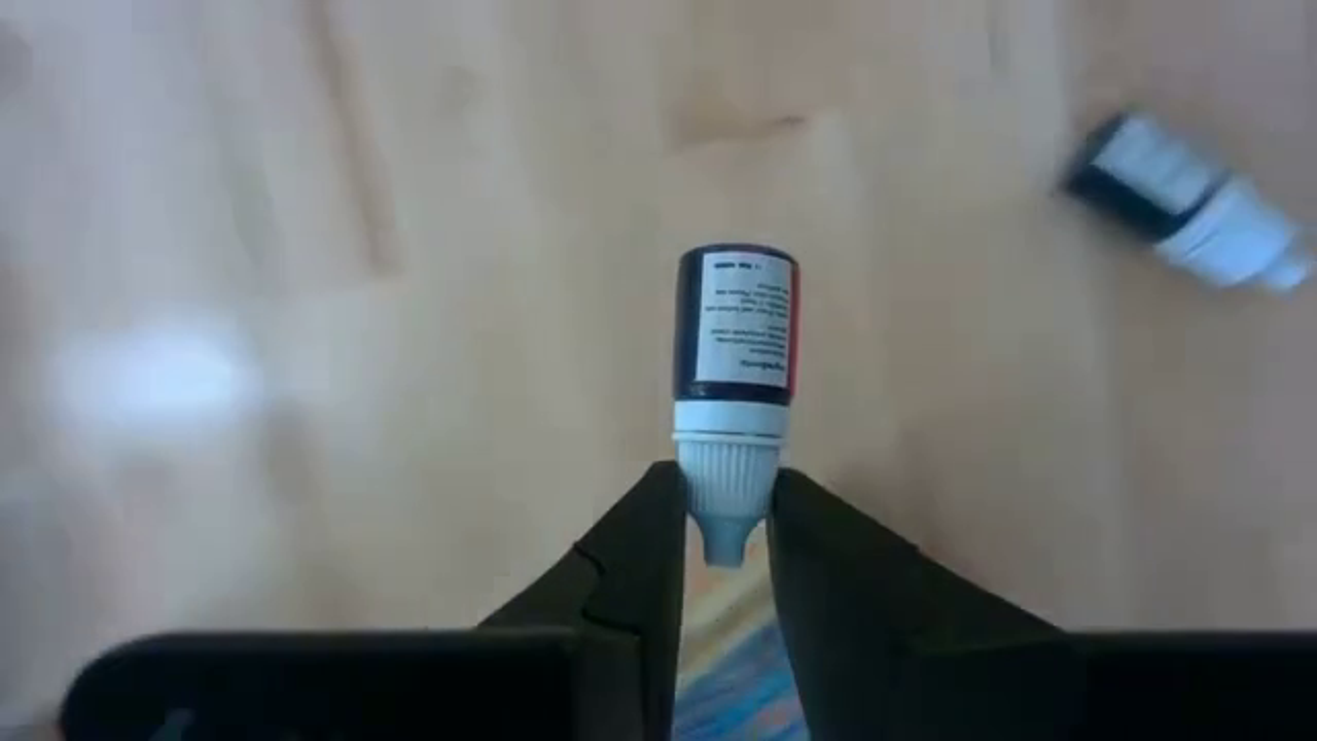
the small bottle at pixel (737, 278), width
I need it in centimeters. Edge to edge, the small bottle at pixel (737, 278) spans 1.6 centimetres.
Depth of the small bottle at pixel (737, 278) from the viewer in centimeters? From the lens, the small bottle at pixel (737, 278) is about 9.7 centimetres away.
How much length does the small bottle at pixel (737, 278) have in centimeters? The estimated length of the small bottle at pixel (737, 278) is 4.8 centimetres.
